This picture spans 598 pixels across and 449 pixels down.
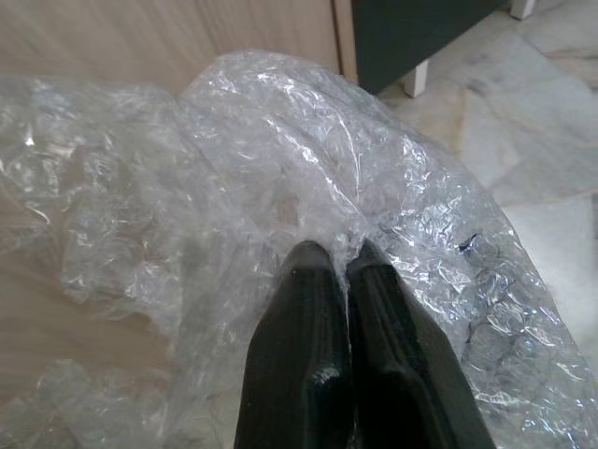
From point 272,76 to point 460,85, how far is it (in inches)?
37.78

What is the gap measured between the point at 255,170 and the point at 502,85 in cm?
101.0

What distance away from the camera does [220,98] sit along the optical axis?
126 mm

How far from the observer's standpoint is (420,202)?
4.64 inches

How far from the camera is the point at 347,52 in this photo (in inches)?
13.67

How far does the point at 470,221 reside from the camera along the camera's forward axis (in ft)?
0.403

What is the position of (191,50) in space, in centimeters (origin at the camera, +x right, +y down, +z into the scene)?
(-7.6, -12.0, 25.8)

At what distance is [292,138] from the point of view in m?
0.112

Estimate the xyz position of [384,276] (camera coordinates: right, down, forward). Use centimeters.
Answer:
(1.6, 1.0, 7.3)

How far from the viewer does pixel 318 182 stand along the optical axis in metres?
0.101

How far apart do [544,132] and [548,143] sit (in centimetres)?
3.2

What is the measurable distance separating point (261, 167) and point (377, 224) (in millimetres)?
38

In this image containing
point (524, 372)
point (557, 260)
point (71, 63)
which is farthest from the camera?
point (557, 260)

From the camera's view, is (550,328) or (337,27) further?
(337,27)

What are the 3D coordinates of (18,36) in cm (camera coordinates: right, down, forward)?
(-14.7, -9.8, 19.5)

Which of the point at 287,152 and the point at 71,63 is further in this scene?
the point at 71,63

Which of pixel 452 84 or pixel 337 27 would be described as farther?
pixel 452 84

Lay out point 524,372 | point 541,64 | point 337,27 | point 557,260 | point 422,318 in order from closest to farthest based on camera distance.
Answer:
point 422,318, point 524,372, point 337,27, point 557,260, point 541,64

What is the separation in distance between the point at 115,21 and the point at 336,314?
0.234 meters

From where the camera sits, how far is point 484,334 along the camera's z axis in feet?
0.347

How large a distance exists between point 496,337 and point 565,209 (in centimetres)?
82.1

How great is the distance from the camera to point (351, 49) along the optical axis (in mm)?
346

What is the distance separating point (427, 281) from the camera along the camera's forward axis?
10.8cm
